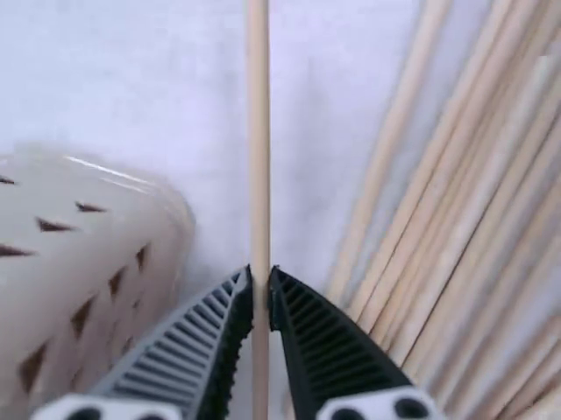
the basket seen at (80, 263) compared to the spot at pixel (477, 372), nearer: the basket seen at (80, 263)
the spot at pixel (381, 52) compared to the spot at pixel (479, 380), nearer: the spot at pixel (381, 52)
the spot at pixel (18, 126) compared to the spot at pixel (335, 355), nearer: the spot at pixel (335, 355)
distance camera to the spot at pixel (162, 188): 14cm
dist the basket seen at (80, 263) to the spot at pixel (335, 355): 7cm
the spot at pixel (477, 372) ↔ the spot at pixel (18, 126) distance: 19cm
